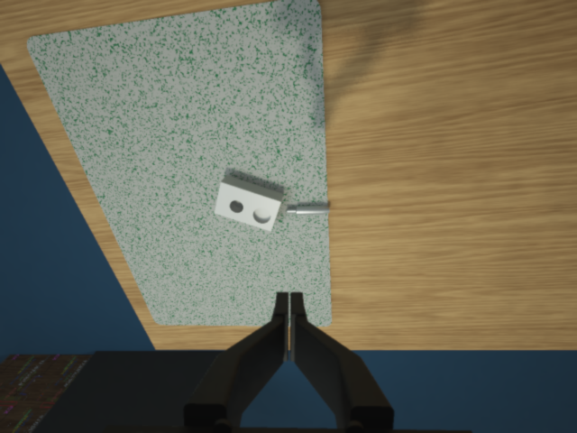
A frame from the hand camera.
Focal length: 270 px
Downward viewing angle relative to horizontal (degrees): 61°
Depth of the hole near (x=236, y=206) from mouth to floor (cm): 1.3 cm
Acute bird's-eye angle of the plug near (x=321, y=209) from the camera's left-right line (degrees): 4°
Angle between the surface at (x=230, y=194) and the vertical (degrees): 90°
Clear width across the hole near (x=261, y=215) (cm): 1.9 cm
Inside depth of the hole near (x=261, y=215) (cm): 0.7 cm
